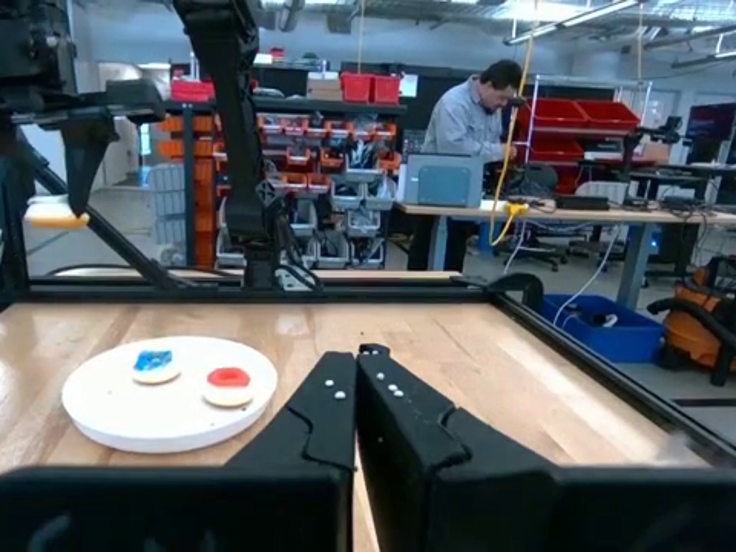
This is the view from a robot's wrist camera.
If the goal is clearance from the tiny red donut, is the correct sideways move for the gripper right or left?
right
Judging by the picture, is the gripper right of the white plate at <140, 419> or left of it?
right
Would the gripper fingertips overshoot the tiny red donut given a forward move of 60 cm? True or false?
True
